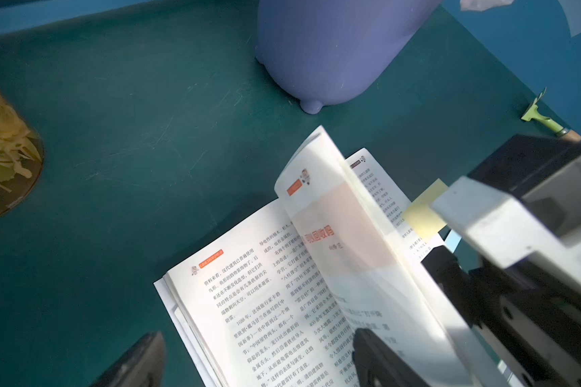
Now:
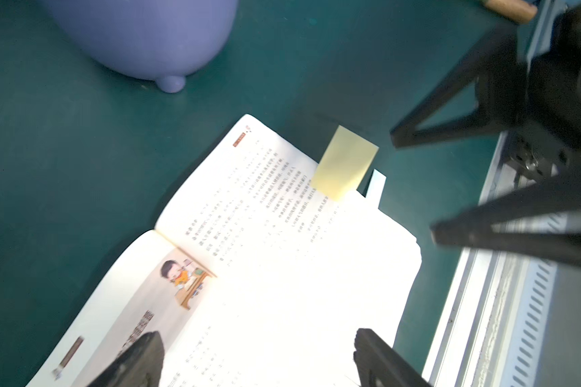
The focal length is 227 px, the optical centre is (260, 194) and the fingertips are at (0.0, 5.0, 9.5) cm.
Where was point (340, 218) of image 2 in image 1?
[419, 248]
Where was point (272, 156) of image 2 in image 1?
[376, 184]
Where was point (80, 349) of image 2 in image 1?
[218, 259]
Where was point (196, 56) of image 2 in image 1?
[342, 95]
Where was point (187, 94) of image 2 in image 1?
[318, 119]
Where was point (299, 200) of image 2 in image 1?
[389, 223]
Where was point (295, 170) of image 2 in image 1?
[392, 200]
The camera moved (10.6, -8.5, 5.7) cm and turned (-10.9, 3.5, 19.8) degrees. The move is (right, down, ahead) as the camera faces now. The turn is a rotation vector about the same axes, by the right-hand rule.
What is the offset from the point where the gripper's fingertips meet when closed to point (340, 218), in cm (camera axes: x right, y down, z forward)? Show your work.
Same point in image 1: (419, 248)
Lens distortion: small
Corrected for the turn = (419, 248) rotated by (10.9, -3.5, -19.8) degrees = (400, 152)
Disparity in y = 152 - 218 = -66 px
Pixels from centre = 152 - 194 = -42 px
Depth = (focal length * move down - pixels from centre * move ahead) / disparity = (227 * (-8.5) - (-42) * 5.7) / (-66) = (-1929.5 - (-239.4)) / (-66) = -1690.1 / (-66) = 25.6 cm
Right of the camera = (x - centre x) * depth / focal length = (340 - 260) * 25.6 / 227 = 9.0 cm
Down from the camera = (y - centre y) * depth / focal length = (218 - 194) * 25.6 / 227 = 2.7 cm
Offset = (right, down, depth) - fingertips = (9.0, 2.7, 25.6) - (0.0, 5.0, 9.5) = (9.0, -2.3, 16.1) cm
If I closed now, would that point be between the fingertips? no
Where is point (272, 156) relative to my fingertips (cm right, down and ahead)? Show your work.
Same point in image 1: (376, 184)
Lens distortion: small
Corrected for the turn = (376, 184) rotated by (10.9, -3.5, -19.8) degrees = (346, 104)
Disparity in x = 346 - 272 = 74 px
Pixels from centre = 346 - 260 = 86 px
Depth = (focal length * move right - pixels from centre * move ahead) / disparity = (227 * 10.6 - 86 * 5.7) / 74 = (2406.2 - 490.2) / 74 = 1916 / 74 = 25.9 cm
Right of the camera ≈ 1.4 cm
Down from the camera ≈ -4.1 cm
Offset = (right, down, depth) - fingertips = (1.4, -4.1, 25.9) - (0.0, 5.0, 9.5) = (1.4, -9.1, 16.4) cm
If I closed now, would that point be between the fingertips? no
